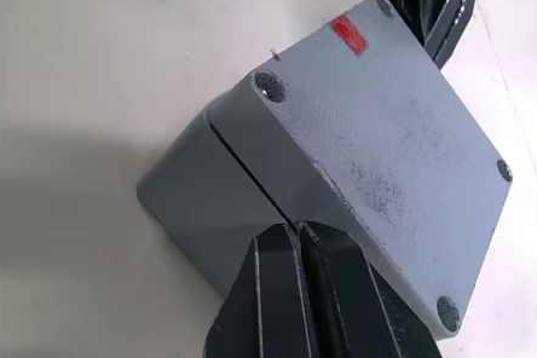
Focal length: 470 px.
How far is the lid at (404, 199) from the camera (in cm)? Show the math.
True size ≈ 7.0 cm
Endpoints: (289, 50), (473, 287)
Size in pixels = sqrt((473 - 289)^2 + (287 - 50)^2) = 300 px
Distance = focal length * true size / size in pixels = 470 * 7.0 / 300 = 11.0 cm
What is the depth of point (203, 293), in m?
0.128
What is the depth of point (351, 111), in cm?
10.7
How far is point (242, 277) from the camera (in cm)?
8.5
